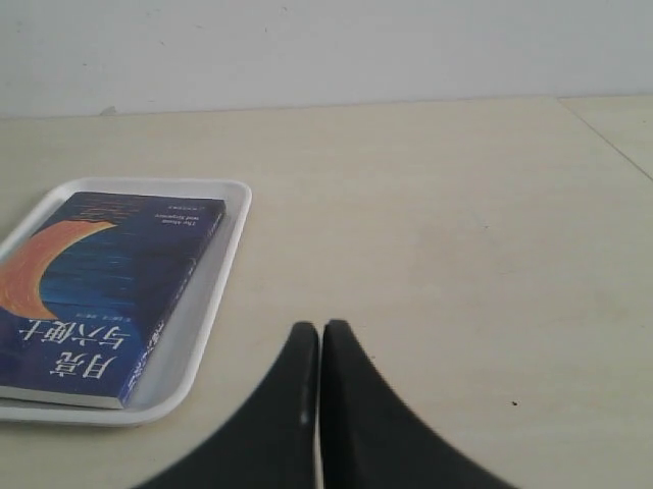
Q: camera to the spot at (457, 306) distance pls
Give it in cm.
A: It's 36.2 cm away.
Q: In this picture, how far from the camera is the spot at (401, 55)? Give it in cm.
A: Maybe 62.4 cm.
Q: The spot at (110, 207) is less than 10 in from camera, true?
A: nope
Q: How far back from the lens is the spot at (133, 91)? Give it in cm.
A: Its depth is about 63.8 cm.
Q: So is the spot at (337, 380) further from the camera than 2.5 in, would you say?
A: yep
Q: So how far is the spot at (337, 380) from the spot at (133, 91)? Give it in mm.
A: The distance is about 631 mm.
